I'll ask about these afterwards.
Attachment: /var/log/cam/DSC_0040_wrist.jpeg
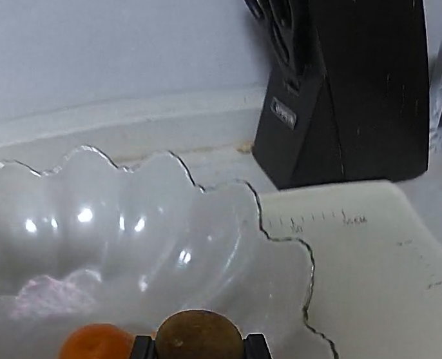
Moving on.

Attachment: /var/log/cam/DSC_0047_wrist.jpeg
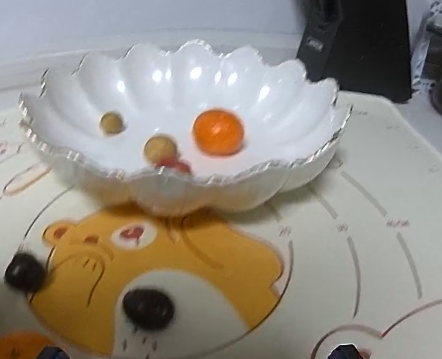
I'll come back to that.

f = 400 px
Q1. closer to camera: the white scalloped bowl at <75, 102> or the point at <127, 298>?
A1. The point at <127, 298>.

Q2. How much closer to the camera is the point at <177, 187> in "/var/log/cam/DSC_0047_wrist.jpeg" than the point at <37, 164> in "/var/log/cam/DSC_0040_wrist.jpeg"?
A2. 14 centimeters.

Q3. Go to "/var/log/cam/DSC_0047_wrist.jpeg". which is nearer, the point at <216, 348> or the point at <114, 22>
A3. The point at <216, 348>.

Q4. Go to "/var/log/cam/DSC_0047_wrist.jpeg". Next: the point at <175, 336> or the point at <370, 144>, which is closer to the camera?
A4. The point at <175, 336>.

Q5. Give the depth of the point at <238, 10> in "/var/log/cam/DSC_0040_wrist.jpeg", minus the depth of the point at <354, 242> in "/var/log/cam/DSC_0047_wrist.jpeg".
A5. 7 centimeters.

